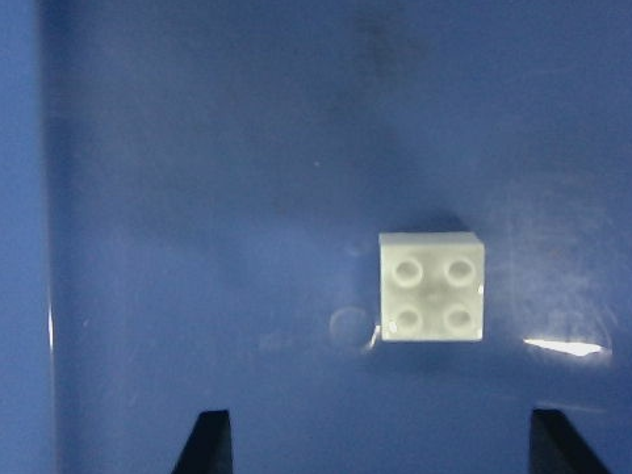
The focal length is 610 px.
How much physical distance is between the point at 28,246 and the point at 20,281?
0.49 inches

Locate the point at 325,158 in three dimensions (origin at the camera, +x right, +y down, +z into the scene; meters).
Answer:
(0.003, -0.028, 0.217)

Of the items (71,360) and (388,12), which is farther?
(71,360)

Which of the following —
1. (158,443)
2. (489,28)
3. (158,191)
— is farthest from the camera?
(158,443)

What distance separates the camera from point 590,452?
127 millimetres

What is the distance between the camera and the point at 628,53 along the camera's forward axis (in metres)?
0.20

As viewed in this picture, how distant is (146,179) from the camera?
22.3 cm

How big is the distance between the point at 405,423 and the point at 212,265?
0.10 metres

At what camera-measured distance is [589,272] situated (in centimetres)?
22.1

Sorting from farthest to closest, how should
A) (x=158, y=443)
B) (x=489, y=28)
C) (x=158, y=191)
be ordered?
(x=158, y=443) > (x=158, y=191) > (x=489, y=28)

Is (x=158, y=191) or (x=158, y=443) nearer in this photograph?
(x=158, y=191)

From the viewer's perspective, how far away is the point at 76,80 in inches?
8.52

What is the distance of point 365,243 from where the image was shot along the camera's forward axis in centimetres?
22.4

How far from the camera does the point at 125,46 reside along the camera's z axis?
0.21 m

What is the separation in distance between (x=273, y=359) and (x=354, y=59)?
0.379 ft

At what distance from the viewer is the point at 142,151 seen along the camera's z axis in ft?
0.72

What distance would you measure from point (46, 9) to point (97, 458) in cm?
17.2

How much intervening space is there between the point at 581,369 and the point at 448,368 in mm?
50

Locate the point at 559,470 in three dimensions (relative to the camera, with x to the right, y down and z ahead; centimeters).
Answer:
(5.2, 5.0, 13.2)

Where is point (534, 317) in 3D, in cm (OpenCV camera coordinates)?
(8.1, 3.0, 22.7)

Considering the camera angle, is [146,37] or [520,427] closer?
[146,37]

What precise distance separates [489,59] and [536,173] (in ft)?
0.14

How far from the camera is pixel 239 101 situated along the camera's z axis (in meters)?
0.21
